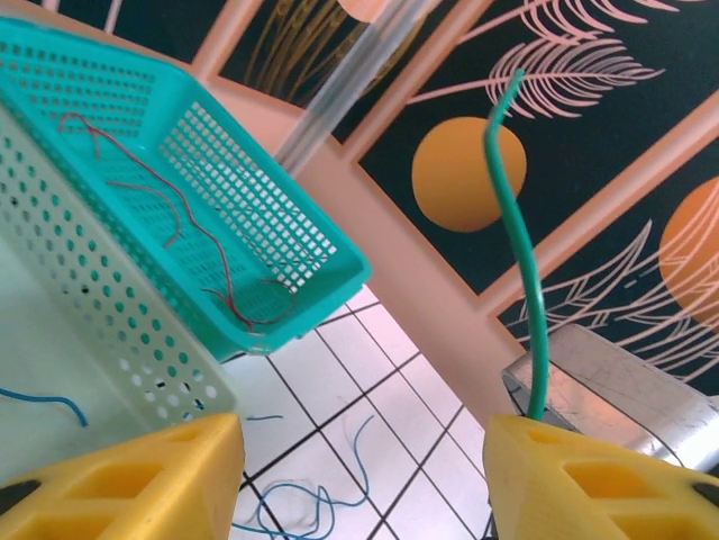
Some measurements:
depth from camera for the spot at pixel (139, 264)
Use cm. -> It's roughly 30.0 cm from the lens.
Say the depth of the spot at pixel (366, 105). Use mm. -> Roughly 758 mm.
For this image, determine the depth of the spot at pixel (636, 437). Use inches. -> About 3.3 in.
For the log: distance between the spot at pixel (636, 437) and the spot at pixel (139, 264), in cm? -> ~29.7 cm
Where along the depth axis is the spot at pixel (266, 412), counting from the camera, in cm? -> That's 40.2 cm.
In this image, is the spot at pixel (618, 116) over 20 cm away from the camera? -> Yep.
